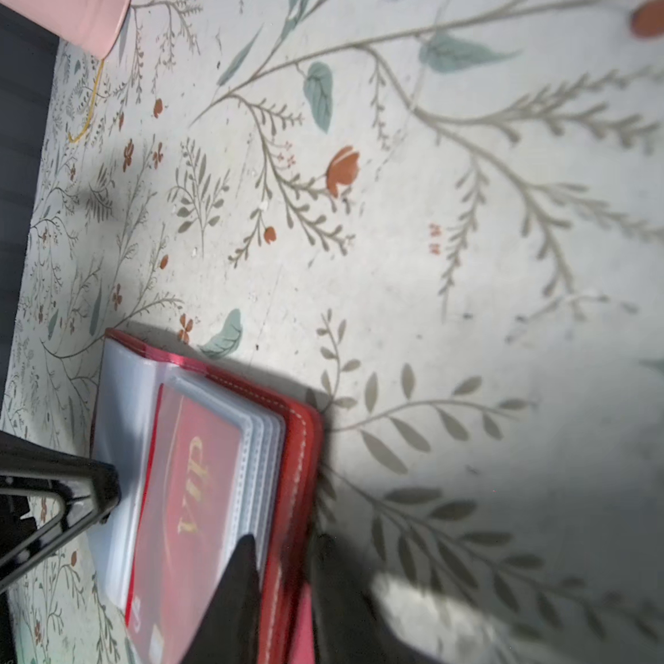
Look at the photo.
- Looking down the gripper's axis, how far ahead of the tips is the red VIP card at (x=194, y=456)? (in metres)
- ~0.021 metres
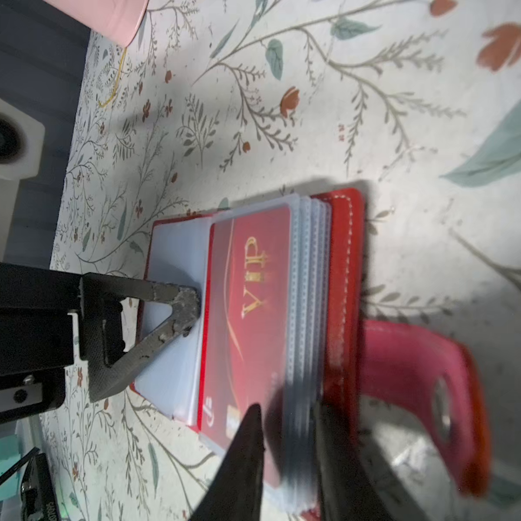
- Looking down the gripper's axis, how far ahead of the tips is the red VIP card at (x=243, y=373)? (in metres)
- ~0.011 metres
